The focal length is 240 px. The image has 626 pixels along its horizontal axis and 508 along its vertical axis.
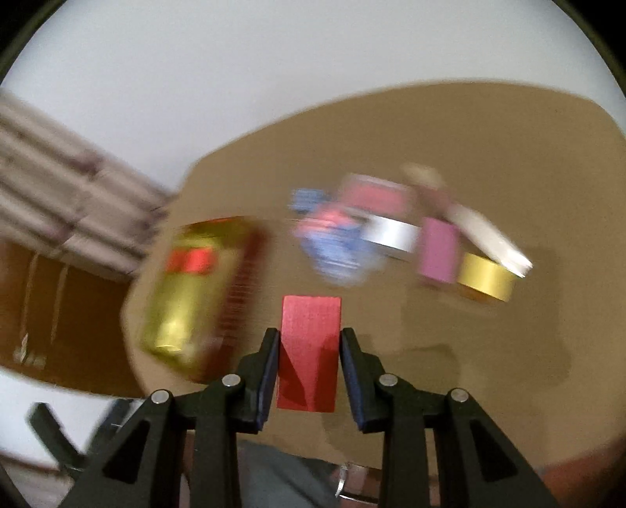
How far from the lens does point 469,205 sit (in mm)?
236

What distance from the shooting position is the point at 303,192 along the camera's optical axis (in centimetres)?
35.6

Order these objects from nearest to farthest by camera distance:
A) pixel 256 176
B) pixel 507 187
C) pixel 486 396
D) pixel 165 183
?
pixel 486 396, pixel 507 187, pixel 256 176, pixel 165 183

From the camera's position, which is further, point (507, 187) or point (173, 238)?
point (173, 238)

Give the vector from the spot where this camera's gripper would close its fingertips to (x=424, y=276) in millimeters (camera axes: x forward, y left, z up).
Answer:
(93, -111, 27)

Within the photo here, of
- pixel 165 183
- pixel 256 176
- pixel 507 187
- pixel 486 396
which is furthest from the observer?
pixel 165 183

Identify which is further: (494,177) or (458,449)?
(494,177)

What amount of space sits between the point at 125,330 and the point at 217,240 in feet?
1.431

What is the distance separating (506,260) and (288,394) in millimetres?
249

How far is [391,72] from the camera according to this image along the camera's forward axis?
32.0cm

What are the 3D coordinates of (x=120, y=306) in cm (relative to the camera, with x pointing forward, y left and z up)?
(80.0, 83.4, -17.0)

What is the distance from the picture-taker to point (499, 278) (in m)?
0.183

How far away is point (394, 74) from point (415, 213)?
0.983 ft

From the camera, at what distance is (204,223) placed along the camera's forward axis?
15.93 inches

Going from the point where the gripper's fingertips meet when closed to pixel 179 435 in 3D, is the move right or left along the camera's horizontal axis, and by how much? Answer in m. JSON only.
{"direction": "left", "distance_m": 0.044}

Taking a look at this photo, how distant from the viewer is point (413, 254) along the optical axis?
0.257 meters

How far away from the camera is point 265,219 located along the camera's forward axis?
38.4 centimetres

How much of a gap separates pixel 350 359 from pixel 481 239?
0.216 m

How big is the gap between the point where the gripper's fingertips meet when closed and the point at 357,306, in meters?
0.152

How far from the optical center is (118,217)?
0.739 m

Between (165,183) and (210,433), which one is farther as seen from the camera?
(165,183)

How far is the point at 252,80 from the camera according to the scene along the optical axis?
369 mm

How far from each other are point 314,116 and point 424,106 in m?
0.211

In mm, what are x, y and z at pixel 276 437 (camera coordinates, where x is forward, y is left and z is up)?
(261, 47, -226)

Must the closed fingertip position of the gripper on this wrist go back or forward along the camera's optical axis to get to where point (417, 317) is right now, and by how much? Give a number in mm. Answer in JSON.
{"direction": "forward", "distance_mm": 108}

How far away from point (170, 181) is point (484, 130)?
2.988 ft

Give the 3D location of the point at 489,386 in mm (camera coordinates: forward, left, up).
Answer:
(175, -180, -121)
